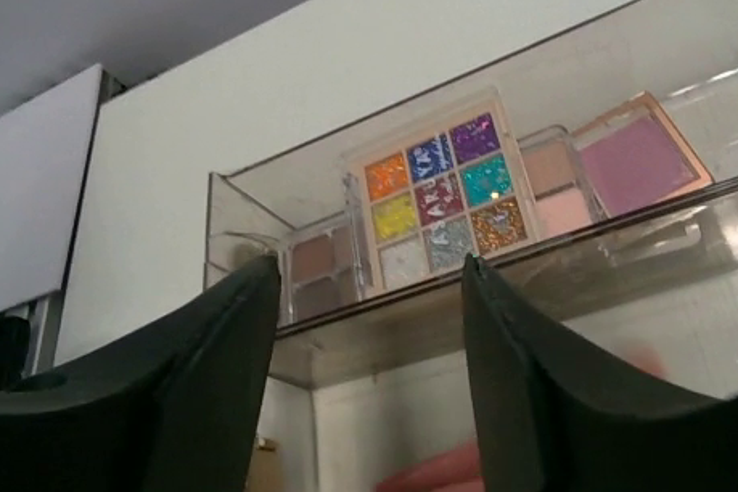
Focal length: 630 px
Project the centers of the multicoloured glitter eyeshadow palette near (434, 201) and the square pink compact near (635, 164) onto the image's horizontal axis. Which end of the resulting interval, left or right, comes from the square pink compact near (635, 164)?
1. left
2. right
2. right
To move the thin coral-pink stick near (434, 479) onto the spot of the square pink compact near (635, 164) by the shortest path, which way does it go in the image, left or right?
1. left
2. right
2. right
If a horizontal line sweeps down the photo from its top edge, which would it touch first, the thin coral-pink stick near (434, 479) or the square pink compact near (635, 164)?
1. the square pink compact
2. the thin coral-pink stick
1. the square pink compact
